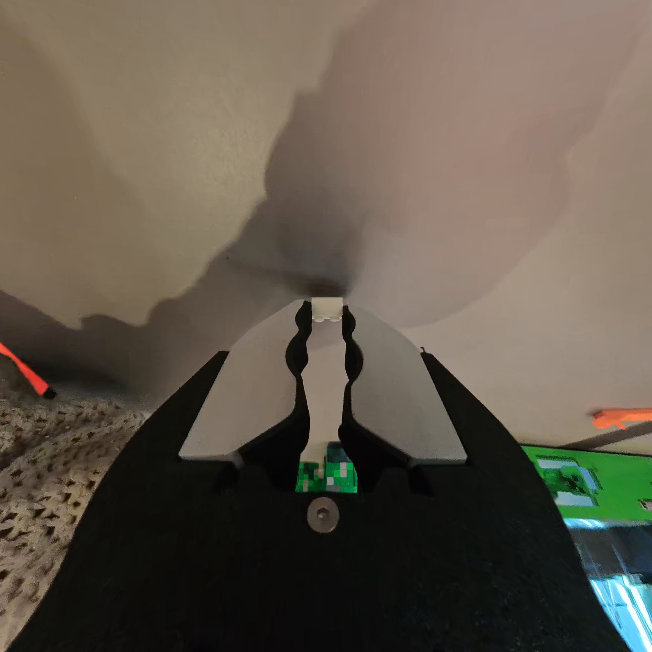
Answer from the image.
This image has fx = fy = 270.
Q: Give the 3D distance separating the surface at x=518, y=109 and the surface at x=175, y=251. Answer in cm.
A: 13.8
Q: Give the 3D distance separating the surface at x=200, y=238 and the surface at x=483, y=574. Answer in cm.
A: 13.5
Q: Give the 3D distance separating the surface at x=637, y=579 and the surface at x=57, y=291. Answer in cm.
A: 587.6
Q: Compared to the surface at x=483, y=574, how much farther from the lens is the surface at x=175, y=251? Answer in cm.
A: 8.2
Q: What's the distance to the surface at x=518, y=109 from the camera position? Answer in cm.
A: 8.4
Q: Looking at this photo, what's the depth of the surface at x=57, y=291? Answer in cm.
A: 14.5
Q: Note to self: check how much farther the surface at x=637, y=579 is from the camera than the surface at x=200, y=238. Answer in cm.
A: 317.5
